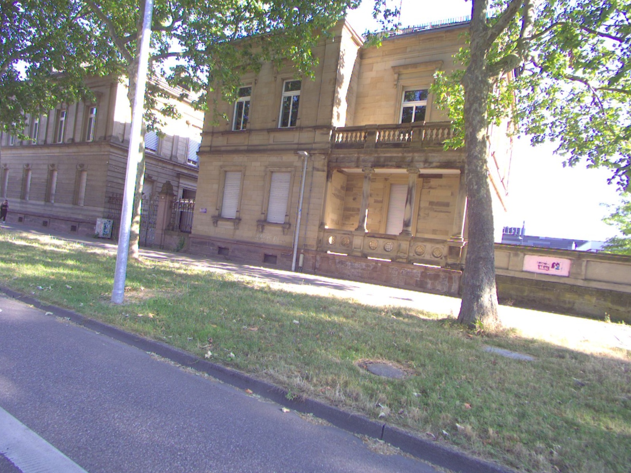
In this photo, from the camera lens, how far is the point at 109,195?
22097 mm

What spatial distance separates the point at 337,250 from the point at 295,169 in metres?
3.66

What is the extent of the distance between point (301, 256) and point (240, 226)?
3.43 meters

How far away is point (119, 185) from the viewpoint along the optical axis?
2261cm

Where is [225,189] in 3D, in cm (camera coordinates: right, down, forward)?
(-413, -210, 1773)

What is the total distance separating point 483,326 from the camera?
700 cm

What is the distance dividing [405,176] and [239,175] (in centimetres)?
718

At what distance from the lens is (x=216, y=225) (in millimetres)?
17614

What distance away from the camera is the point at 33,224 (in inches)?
1005

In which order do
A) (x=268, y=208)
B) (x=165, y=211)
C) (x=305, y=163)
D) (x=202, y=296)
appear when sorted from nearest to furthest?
(x=202, y=296), (x=305, y=163), (x=268, y=208), (x=165, y=211)

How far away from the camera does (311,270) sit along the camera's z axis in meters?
15.1

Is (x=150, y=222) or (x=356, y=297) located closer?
(x=356, y=297)

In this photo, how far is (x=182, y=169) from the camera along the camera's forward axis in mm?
26670

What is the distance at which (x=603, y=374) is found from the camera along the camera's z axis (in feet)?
17.8

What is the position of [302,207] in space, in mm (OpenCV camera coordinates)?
(-537, -1094, 15449)

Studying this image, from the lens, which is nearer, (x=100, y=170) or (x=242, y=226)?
(x=242, y=226)

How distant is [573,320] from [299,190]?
32.0 ft

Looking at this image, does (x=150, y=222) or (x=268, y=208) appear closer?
(x=268, y=208)

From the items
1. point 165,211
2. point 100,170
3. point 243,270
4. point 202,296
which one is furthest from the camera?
point 100,170

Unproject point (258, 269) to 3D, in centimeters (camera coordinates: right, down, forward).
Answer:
(-220, 121, 1485)

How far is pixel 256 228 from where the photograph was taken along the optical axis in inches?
649

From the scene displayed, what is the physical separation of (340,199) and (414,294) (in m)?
5.75

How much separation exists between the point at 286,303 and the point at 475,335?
3521 millimetres
